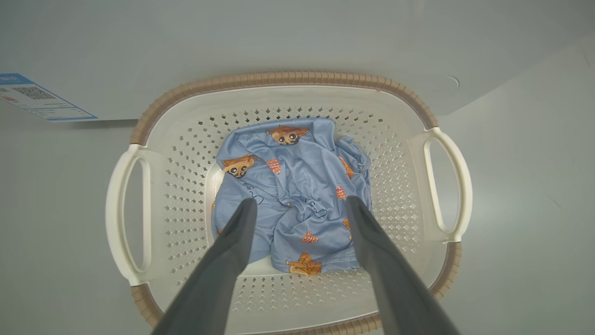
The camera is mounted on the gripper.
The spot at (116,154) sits 254 millimetres from the camera.
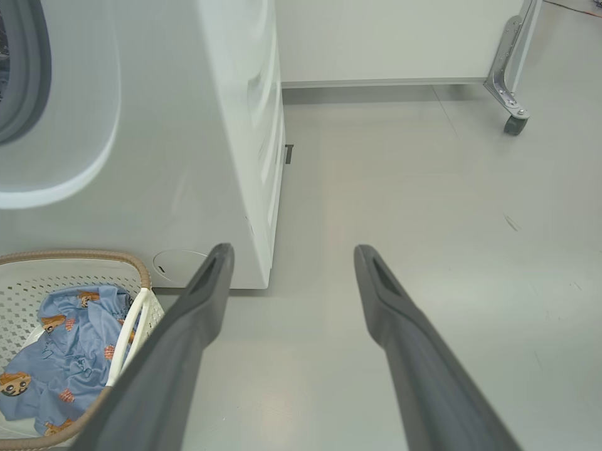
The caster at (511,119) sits 746 millimetres from the camera.
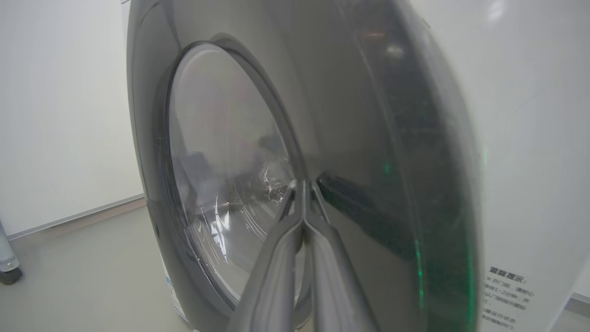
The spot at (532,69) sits 102 millimetres from the camera.
